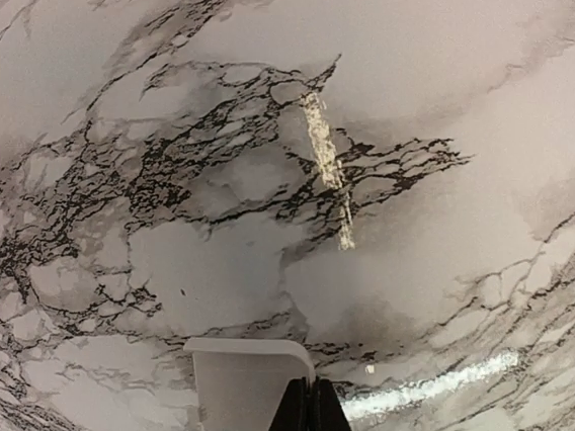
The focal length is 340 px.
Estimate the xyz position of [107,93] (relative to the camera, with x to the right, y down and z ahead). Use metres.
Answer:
(-0.072, -0.048, 0.118)

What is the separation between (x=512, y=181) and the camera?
0.106 m

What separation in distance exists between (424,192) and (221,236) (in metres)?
0.070

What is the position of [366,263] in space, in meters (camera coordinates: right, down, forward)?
(0.026, 0.016, 0.111)

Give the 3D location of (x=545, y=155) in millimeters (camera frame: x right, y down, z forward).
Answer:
(99, -24, 105)

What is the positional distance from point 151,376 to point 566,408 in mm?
185

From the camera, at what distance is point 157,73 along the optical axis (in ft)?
0.380

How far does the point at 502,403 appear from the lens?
0.349 feet

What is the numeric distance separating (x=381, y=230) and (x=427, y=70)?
0.198ft

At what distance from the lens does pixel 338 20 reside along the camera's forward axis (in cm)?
11.0

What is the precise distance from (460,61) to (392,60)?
27mm

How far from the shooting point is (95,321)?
11.9 centimetres

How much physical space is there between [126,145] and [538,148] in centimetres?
15.7

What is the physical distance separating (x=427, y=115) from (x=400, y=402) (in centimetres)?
10.5

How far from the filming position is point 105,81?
11.8cm

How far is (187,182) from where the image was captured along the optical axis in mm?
115

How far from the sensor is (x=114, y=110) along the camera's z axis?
117 millimetres

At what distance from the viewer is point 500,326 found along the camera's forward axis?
0.350ft
